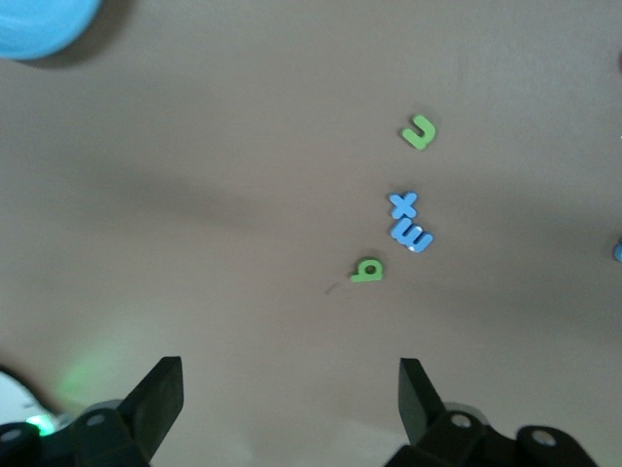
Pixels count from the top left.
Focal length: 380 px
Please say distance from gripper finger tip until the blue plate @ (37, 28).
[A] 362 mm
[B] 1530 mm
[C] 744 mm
[A] 362 mm
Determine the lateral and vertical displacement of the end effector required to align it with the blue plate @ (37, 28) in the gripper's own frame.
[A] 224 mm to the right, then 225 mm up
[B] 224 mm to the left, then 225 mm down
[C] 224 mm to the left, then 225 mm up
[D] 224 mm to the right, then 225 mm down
[C] 224 mm to the left, then 225 mm up
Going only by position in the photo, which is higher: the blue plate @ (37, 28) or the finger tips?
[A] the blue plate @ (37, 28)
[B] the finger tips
[A] the blue plate @ (37, 28)
